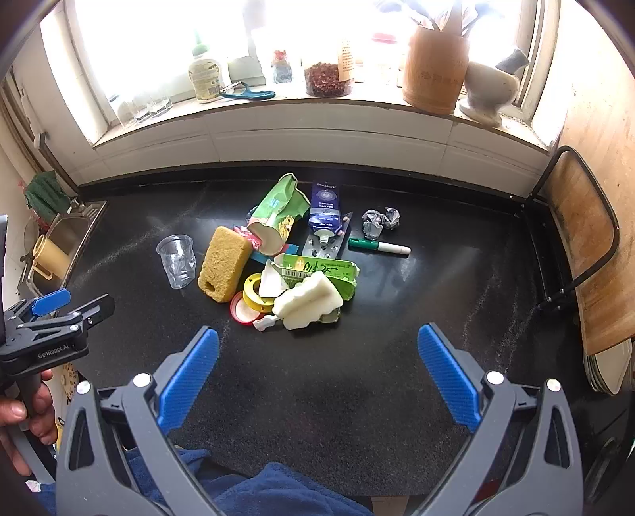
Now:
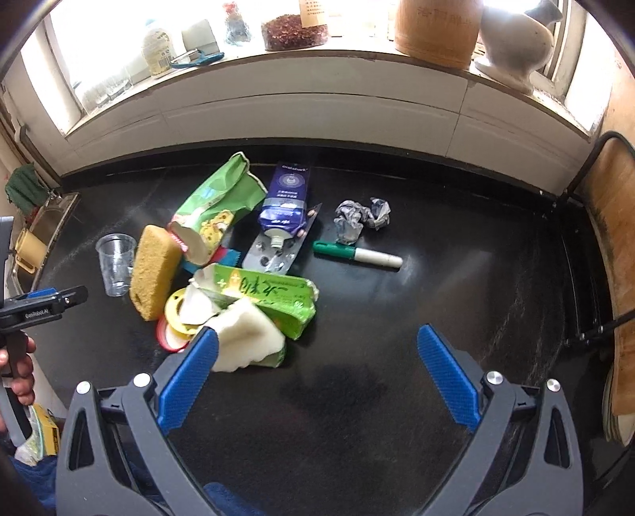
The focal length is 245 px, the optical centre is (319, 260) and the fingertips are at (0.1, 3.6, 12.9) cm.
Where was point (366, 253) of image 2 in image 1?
[386, 245]
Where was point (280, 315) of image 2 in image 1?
[338, 283]
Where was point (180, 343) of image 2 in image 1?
[253, 316]
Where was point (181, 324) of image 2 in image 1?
[261, 298]
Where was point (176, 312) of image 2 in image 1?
[253, 290]
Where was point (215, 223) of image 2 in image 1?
[284, 224]
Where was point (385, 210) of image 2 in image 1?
[396, 216]
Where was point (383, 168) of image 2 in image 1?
[391, 185]
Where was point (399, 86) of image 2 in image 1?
[406, 127]
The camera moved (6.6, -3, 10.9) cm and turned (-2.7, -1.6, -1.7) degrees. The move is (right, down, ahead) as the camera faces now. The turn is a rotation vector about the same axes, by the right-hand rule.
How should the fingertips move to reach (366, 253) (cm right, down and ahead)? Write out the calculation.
In image 1: (386, 245)
Lens distortion: too large to triangulate
Depth ≈ 26.0 cm
Right of the camera = (x − centre x) × depth ÷ focal length = (366 − 319) × 26.0 ÷ 245 = 5.0 cm
Down from the camera = (y − centre y) × depth ÷ focal length = (253 − 260) × 26.0 ÷ 245 = -0.7 cm
Offset = (right, down, depth) − fingertips = (5.0, -0.7, 26.0) − (0.1, 3.6, 12.9) = (4.9, -4.3, 13.1) cm
If I closed now, would that point be between the fingertips? no
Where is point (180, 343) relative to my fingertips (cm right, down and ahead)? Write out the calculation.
In image 1: (253, 316)
Lens distortion: too large to triangulate
Depth ≈ 22.5 cm
Right of the camera ≈ -15.1 cm
Down from the camera ≈ 9.0 cm
Offset = (right, down, depth) − fingertips = (-15.1, 9.0, 22.5) − (0.1, 3.6, 12.9) = (-15.2, 5.4, 9.6) cm
If I closed now, would that point be between the fingertips? no
